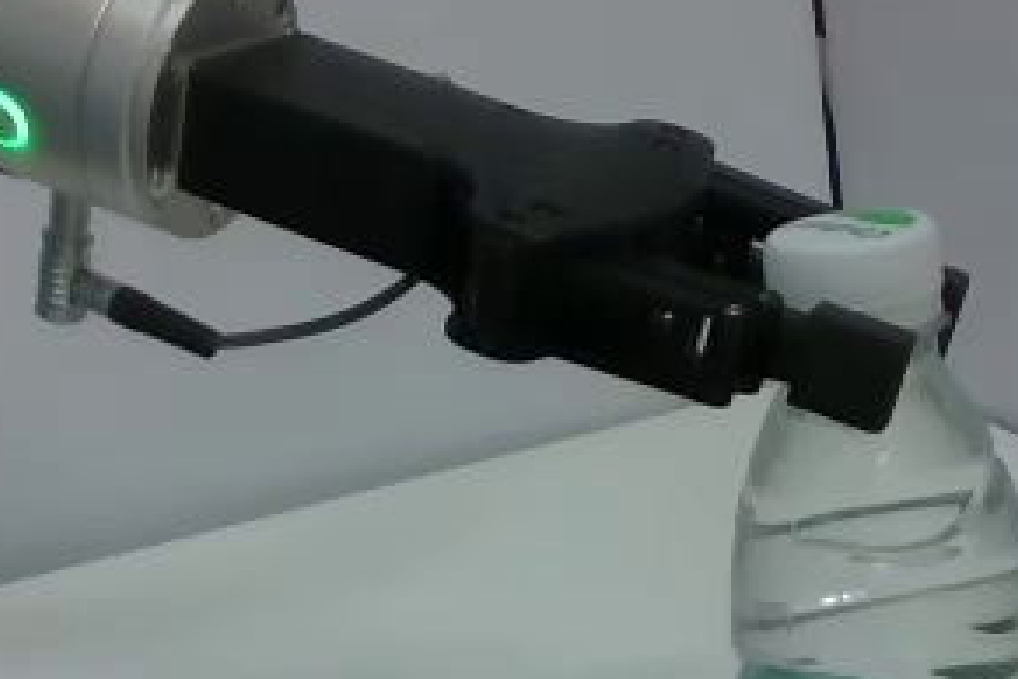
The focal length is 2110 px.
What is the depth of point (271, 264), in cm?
82.6
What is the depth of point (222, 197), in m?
0.40
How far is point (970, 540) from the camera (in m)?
0.38
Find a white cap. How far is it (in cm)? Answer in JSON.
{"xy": [844, 264], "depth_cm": 36.0}
